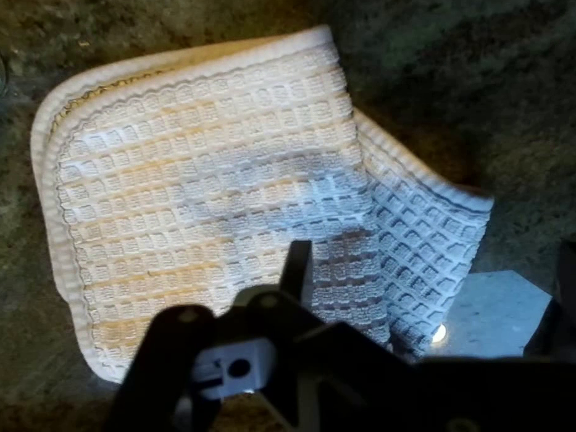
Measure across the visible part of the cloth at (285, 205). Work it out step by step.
Real size ≈ 25.1 cm
Endpoints: (48, 246), (443, 178)
Size in the image = √((443 - 48)² + (246 - 178)²) = 401 px
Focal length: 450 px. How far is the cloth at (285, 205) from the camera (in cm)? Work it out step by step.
Depth = focal length × real size / size in the image = 450 × 25.1 / 401 = 28.2 cm
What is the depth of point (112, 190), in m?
0.287
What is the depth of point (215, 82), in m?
0.256
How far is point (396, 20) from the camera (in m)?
0.255
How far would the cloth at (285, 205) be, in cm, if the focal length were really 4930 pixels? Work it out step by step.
Depth = focal length × real size / size in the image = 4930 × 25.1 / 401 = 308.6 cm
